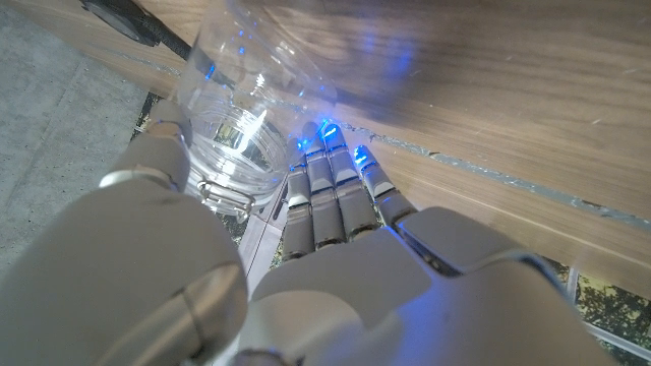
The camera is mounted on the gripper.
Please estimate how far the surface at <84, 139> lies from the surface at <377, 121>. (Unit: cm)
96.3

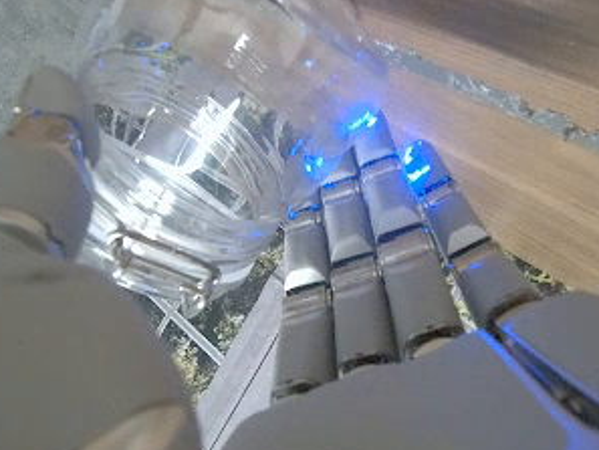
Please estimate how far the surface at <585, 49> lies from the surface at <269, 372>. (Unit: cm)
46.9

